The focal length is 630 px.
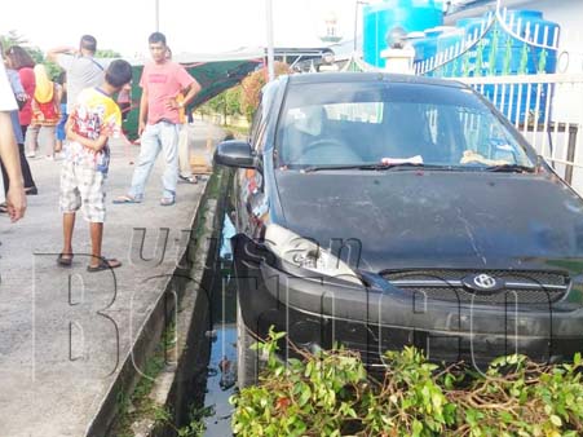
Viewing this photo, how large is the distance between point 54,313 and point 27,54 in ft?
17.6

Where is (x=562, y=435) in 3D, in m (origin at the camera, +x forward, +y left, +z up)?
(2.13, -0.93, -0.74)

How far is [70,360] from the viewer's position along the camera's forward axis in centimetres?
323

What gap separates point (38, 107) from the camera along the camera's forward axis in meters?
9.15

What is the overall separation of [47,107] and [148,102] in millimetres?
2783

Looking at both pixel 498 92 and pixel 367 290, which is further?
pixel 498 92

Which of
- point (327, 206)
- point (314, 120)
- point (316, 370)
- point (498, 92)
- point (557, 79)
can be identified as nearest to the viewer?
point (316, 370)

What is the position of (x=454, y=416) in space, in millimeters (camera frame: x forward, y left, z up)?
(2185, -569, -693)

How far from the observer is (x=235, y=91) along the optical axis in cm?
1987

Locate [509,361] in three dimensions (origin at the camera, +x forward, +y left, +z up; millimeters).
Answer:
(2297, -803, -525)

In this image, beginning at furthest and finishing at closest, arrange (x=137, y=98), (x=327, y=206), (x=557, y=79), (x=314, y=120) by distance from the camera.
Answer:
(x=137, y=98)
(x=557, y=79)
(x=314, y=120)
(x=327, y=206)

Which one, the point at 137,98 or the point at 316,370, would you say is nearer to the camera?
the point at 316,370

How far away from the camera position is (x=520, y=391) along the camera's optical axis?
2.22m

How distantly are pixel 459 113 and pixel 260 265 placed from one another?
1.87 metres

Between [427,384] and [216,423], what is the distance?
1766 millimetres

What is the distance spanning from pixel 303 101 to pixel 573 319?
214cm

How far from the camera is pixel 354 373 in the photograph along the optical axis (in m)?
2.22

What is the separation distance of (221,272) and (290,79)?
7.68 feet

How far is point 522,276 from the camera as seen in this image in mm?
2563

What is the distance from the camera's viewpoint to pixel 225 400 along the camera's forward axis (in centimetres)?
382

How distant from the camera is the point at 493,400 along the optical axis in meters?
2.25

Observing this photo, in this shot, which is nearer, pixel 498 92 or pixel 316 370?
pixel 316 370

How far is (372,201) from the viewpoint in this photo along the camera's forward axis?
9.85 ft
